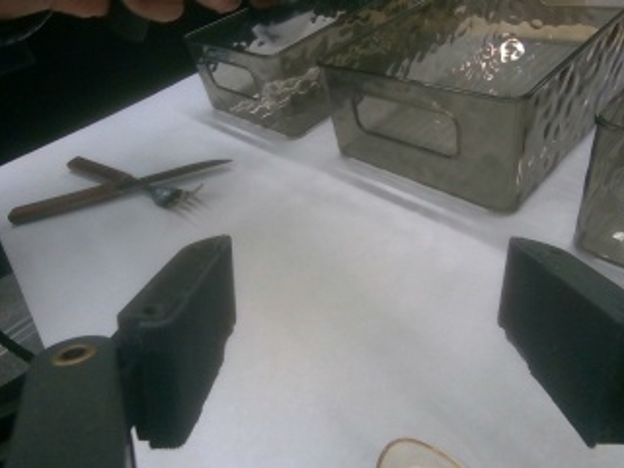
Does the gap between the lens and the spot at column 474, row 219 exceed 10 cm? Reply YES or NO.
YES
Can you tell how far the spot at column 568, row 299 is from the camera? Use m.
Estimated at 0.075 m.
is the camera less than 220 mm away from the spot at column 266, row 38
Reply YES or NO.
NO
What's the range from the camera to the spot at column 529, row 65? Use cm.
It's roughly 38.0 cm from the lens.
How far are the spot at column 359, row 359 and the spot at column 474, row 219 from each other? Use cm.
That's roughly 11.6 cm.
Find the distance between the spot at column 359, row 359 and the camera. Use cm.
20.5 cm, roughly.
